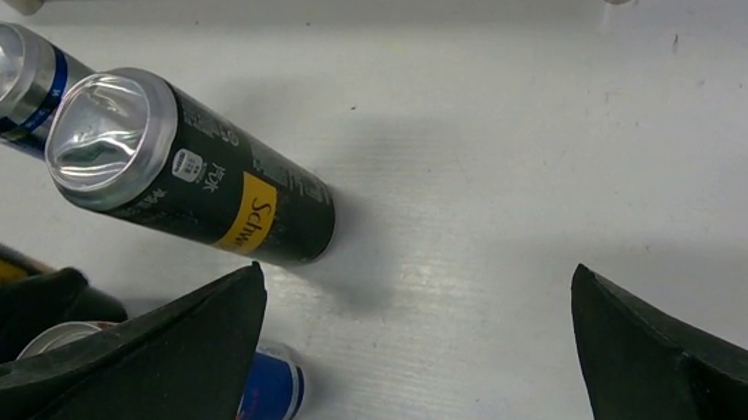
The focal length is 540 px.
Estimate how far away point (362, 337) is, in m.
0.298
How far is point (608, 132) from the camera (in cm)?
30.0
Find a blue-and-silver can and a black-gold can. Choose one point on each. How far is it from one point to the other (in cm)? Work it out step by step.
Blue-and-silver can: at (276, 393), depth ~ 26.6 cm
Black-gold can: at (139, 153), depth ~ 18.4 cm
Difference across the image ~ 11.1 cm
Depth difference = 26.6 - 18.4 = 8.2 cm
Straight-line distance = sqrt(difference across the image**2 + depth difference**2) = sqrt(11.1**2 + 8.2**2) = 13.8 cm
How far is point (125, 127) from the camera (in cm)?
18.6
